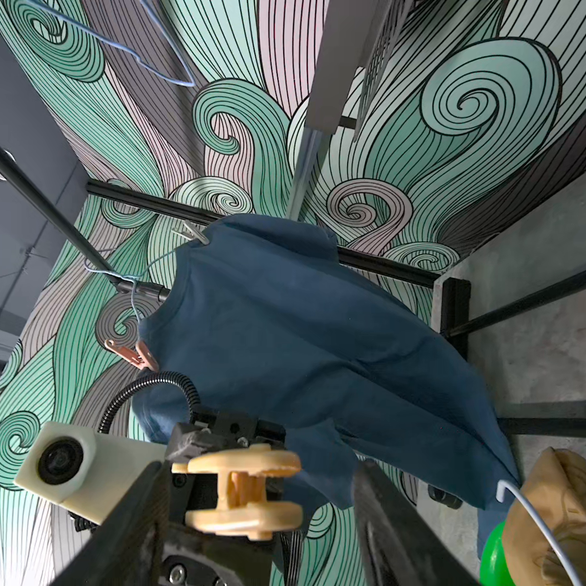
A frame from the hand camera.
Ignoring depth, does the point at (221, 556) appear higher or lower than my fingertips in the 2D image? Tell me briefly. In the 2D image, the point at (221, 556) appears lower than the fingertips.
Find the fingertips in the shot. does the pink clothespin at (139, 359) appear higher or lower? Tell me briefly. In the shot, the pink clothespin at (139, 359) appears higher than the fingertips.
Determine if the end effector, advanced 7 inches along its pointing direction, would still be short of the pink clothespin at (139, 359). yep
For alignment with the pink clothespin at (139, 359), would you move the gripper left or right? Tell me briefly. My answer: left.
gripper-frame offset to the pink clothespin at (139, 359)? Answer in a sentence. It's 6.1 inches to the left, 7.2 inches down and 11.3 inches forward.
